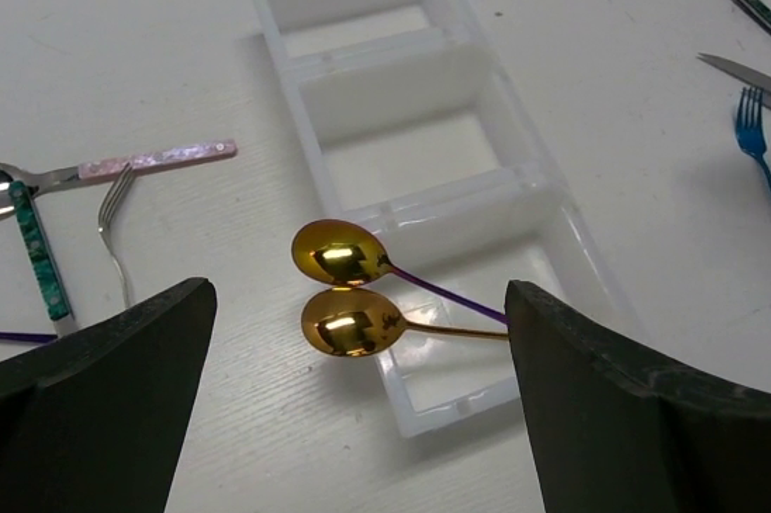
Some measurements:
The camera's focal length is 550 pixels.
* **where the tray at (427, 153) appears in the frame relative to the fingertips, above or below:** Above
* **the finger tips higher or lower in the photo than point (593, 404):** Higher
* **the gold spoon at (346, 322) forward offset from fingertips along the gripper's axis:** 6.6cm
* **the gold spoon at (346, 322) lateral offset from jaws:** Left 1.1cm
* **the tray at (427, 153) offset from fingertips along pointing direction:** 24.5cm
